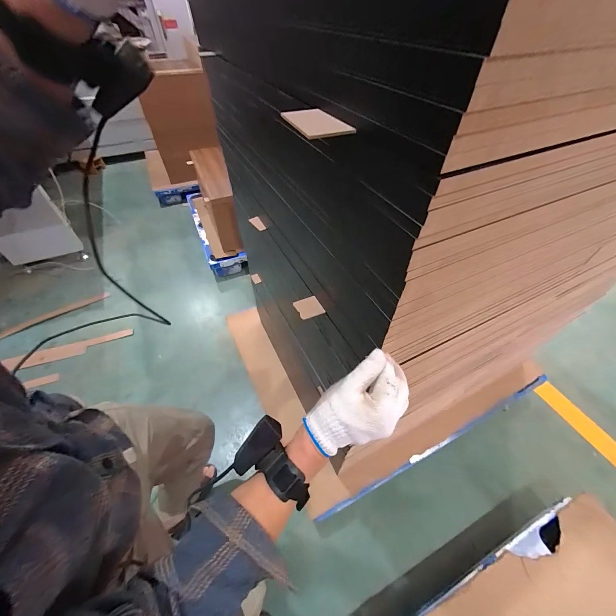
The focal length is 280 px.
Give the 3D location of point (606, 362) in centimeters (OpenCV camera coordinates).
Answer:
(149.1, 27.4, 139.2)

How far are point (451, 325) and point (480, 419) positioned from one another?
3.063ft

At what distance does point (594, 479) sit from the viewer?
1102 mm

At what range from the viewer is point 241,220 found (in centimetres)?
168.7

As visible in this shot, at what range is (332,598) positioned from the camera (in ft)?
2.956

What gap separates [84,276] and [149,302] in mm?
617

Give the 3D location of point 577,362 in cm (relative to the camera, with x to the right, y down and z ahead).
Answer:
(140.3, 28.6, 145.3)

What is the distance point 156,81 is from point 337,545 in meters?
2.805

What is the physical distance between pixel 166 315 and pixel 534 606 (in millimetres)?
2025

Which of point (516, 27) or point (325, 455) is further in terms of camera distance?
point (325, 455)

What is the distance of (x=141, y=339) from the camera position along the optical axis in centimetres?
162.8

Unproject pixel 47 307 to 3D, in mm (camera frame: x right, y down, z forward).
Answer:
(-1703, -1, 1823)

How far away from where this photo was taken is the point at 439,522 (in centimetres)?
100.9

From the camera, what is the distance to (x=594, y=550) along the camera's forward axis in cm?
86.1

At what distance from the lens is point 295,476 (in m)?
0.322

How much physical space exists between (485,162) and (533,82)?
0.156ft

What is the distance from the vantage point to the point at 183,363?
156.1cm

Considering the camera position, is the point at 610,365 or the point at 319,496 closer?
the point at 319,496

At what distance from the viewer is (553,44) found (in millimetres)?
160

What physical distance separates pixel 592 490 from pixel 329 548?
1.027 meters

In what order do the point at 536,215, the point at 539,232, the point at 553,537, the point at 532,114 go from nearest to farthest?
the point at 532,114
the point at 536,215
the point at 539,232
the point at 553,537

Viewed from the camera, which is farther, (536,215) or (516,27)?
(536,215)

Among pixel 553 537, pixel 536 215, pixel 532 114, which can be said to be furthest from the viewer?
pixel 553 537
